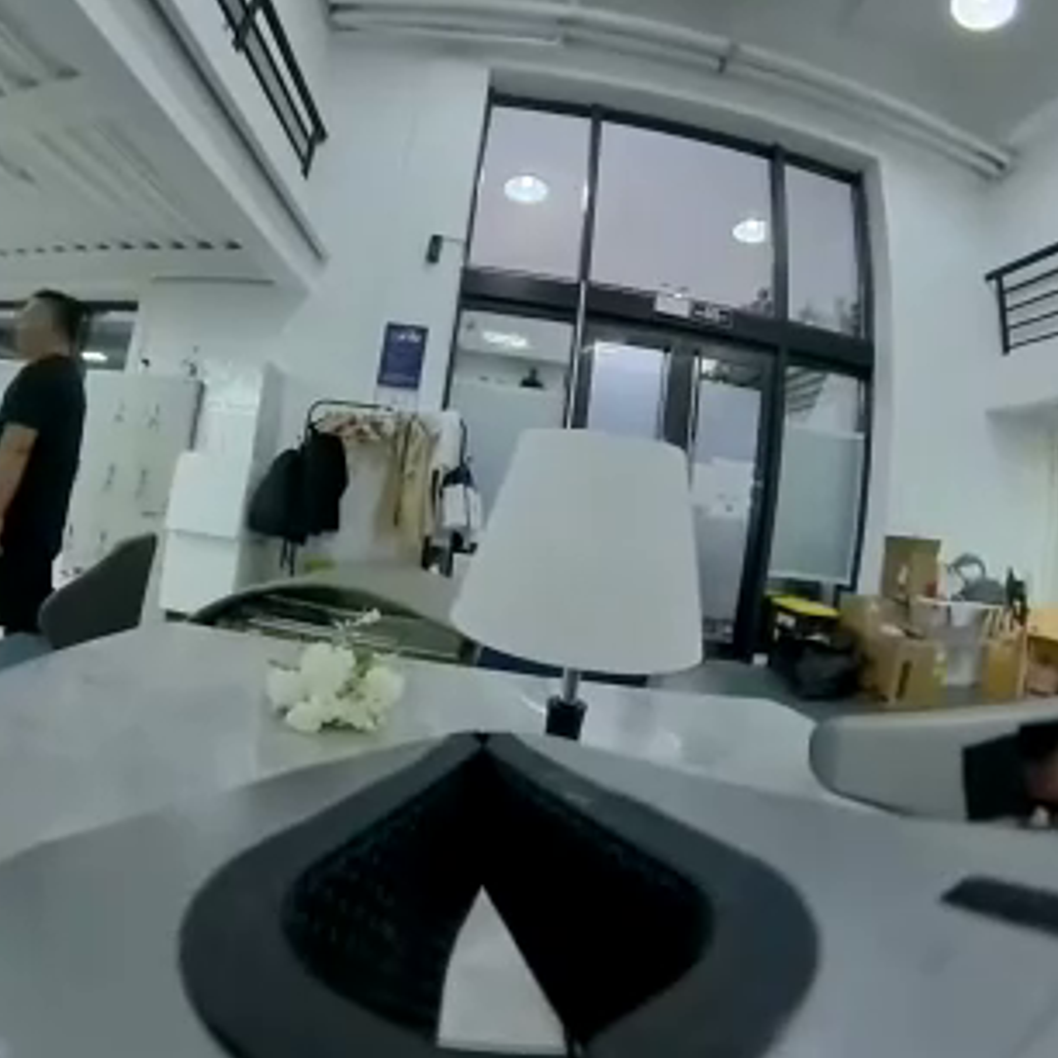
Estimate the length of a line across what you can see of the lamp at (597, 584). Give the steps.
Real size ≈ 19.0 cm
Edge pixels: (465, 584), (696, 584)
Size in the image = 696 − 465 = 231 px
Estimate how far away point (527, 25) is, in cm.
326.6
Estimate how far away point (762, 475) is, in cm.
376.6
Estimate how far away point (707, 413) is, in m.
3.810
